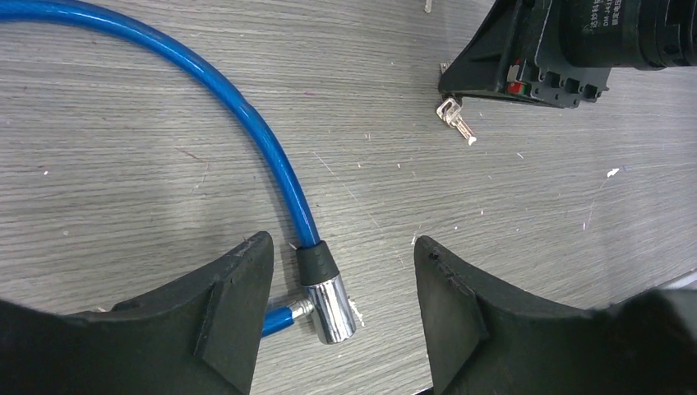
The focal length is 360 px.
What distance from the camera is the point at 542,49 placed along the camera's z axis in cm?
19.2

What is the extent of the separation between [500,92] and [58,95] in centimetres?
24.2

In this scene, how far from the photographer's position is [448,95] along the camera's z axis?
0.965ft

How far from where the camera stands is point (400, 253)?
0.264 metres

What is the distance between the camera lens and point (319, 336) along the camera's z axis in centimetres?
21.7

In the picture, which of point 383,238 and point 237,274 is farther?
point 383,238

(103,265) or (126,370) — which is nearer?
(126,370)

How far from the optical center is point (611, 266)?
403 mm

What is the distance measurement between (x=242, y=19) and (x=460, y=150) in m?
0.192

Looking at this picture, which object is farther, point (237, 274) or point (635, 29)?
point (635, 29)

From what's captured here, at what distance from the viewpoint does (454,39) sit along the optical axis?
0.992 feet

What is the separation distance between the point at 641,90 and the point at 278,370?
1.808 ft

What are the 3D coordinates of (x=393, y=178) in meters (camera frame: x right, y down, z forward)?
(0.034, -0.015, 0.265)

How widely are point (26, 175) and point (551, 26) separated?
27.5cm

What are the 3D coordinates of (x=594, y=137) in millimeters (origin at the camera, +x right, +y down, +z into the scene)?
(281, -71, 400)

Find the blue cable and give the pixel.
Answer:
(263, 144)

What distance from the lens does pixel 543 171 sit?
352 mm

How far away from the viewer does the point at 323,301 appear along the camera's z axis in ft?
0.685
